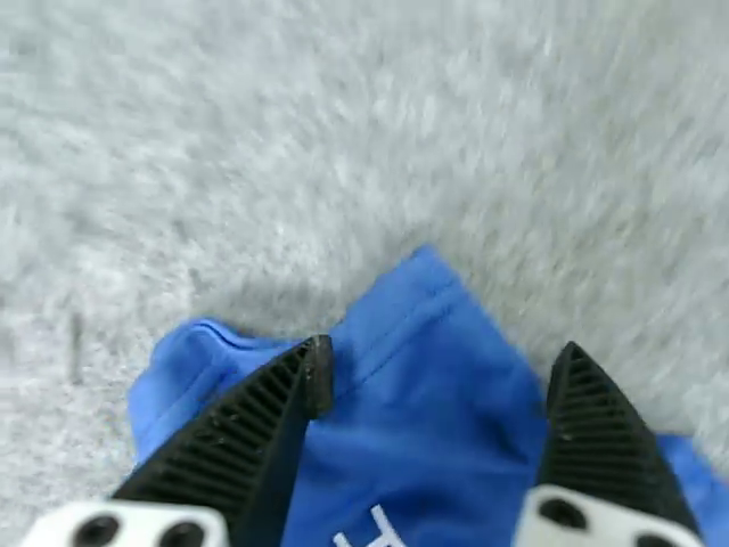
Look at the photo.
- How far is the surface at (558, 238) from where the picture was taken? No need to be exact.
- It's roughly 15 cm from the lens.
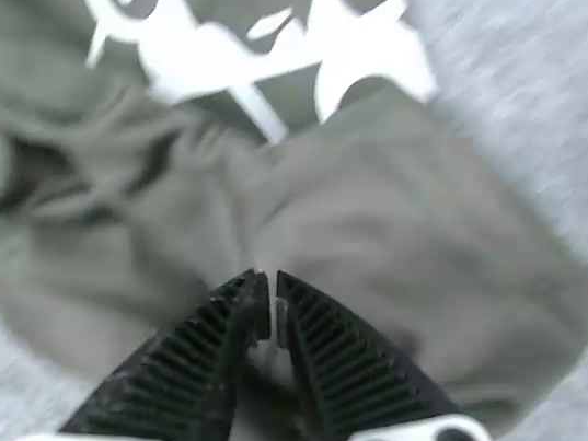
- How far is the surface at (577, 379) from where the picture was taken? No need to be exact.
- It's roughly 21 cm from the lens.
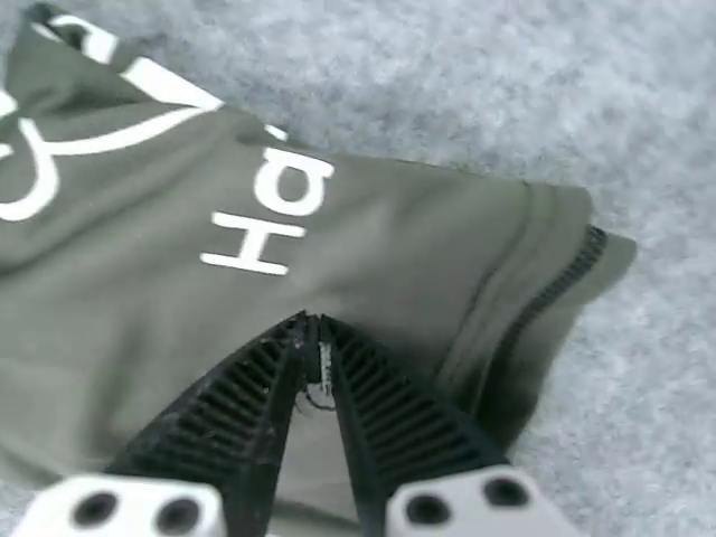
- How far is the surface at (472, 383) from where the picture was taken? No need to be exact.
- It's roughly 17 cm from the lens.
